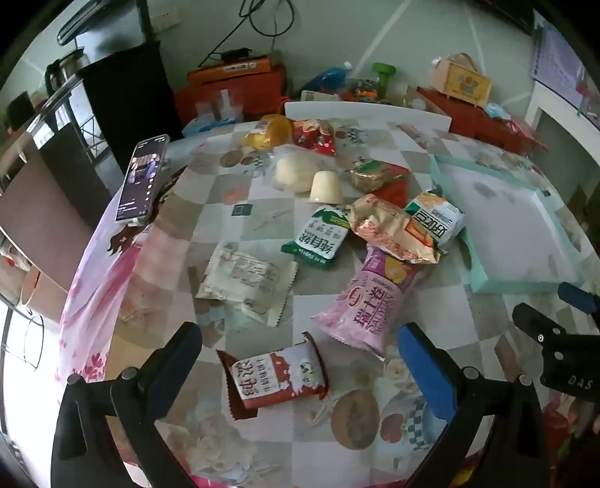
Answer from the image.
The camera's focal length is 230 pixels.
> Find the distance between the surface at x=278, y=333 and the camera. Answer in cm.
19.4 cm
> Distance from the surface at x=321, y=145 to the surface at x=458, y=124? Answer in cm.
46.1 cm
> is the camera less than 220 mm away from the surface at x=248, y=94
no
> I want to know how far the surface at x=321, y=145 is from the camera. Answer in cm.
32.4 cm
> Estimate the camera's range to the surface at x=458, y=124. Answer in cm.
43.9 cm
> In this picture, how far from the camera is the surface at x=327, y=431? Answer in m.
0.144 m
